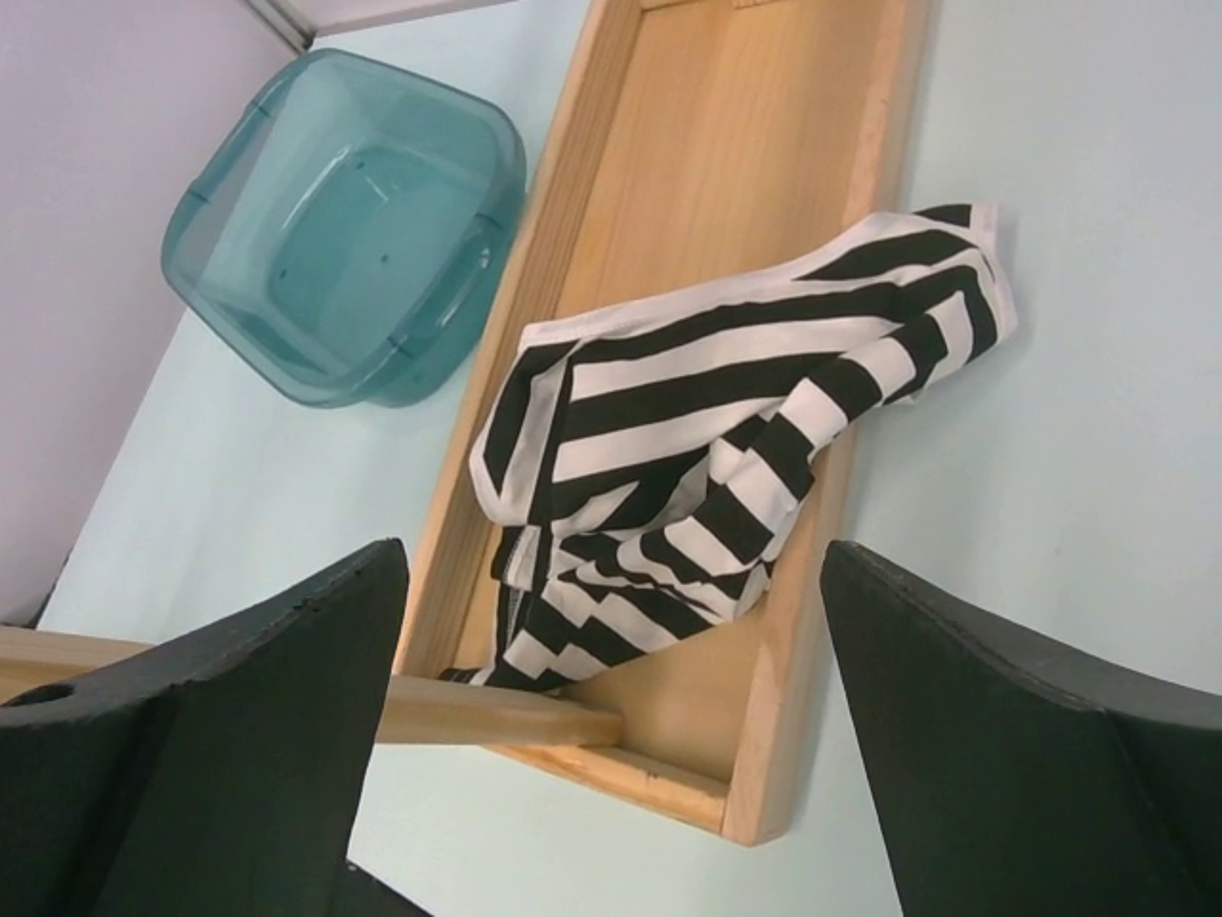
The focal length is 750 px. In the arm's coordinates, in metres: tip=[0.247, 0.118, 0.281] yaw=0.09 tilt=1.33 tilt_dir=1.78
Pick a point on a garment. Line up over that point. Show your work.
Garment: at (659, 425)
Where the gripper would land: (856, 691)
Gap right in the picture ≈ -0.060 m
Gap up in the picture ≈ 0.116 m
Picture right, in the arm's axes = (cos(yaw), sin(yaw)) = (cos(0.09), sin(0.09)) = (0.996, 0.090)
Picture up, in the arm's axes = (-sin(yaw), cos(yaw)) = (-0.090, 0.996)
Move = gap right · picture right + gap up · picture up = -0.060 · (0.996, 0.090) + 0.116 · (-0.090, 0.996) = (-0.070, 0.110) m
Goal = tip + move = (0.247, 0.118) + (-0.070, 0.110) = (0.177, 0.228) m
Distance to move = √((-0.070)² + 0.110²) = 0.130 m
Lined up to begin with (within 0.02 m)? 0.130 ≥ 0.02, so no
